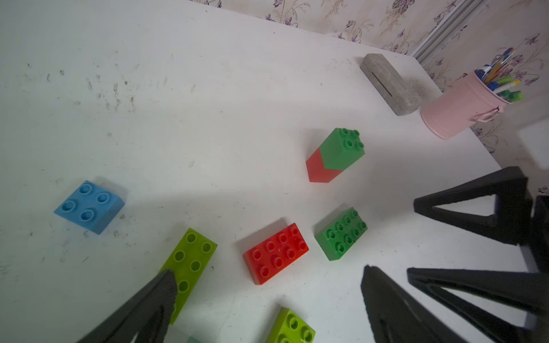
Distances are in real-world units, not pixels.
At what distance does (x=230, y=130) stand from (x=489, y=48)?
84.1 centimetres

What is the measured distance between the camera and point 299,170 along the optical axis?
0.278 m

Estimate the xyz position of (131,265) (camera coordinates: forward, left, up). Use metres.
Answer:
(0.170, 0.124, -0.080)

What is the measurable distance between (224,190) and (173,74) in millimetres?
184

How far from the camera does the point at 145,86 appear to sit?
0.257m

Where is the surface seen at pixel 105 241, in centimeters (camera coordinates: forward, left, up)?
(17.1, 14.7, -6.1)

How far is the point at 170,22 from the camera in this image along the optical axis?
1.082 ft

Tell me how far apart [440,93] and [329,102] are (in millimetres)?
482

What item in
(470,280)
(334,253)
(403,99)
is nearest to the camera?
(470,280)

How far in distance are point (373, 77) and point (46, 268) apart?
60.0 cm

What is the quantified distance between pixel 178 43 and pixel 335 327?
42.5 centimetres

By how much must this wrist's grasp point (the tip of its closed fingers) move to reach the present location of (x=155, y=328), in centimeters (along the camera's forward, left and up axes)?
(-1.4, 4.9, -1.3)

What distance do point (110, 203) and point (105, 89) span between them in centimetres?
15.1

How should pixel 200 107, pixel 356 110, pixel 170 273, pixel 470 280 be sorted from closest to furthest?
1. pixel 170 273
2. pixel 470 280
3. pixel 200 107
4. pixel 356 110

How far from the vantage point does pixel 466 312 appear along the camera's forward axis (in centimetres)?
12.5

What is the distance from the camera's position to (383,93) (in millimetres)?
454

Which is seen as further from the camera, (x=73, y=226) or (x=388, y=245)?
(x=388, y=245)

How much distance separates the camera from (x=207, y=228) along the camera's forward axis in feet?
0.668

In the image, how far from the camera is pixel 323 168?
248 mm

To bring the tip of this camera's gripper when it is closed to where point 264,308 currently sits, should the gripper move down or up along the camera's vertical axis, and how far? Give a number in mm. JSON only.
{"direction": "down", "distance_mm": 78}

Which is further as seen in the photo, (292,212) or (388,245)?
(388,245)

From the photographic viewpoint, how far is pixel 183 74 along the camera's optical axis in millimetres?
288

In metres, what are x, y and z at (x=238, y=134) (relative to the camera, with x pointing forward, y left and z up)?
(0.271, 0.047, 0.046)

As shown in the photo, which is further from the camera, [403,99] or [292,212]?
[403,99]

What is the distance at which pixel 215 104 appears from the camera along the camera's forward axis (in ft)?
0.924

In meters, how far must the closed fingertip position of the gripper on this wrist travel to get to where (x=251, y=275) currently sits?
0.115

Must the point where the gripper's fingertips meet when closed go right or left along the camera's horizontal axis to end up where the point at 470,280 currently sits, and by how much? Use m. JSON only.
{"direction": "right", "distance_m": 0.133}
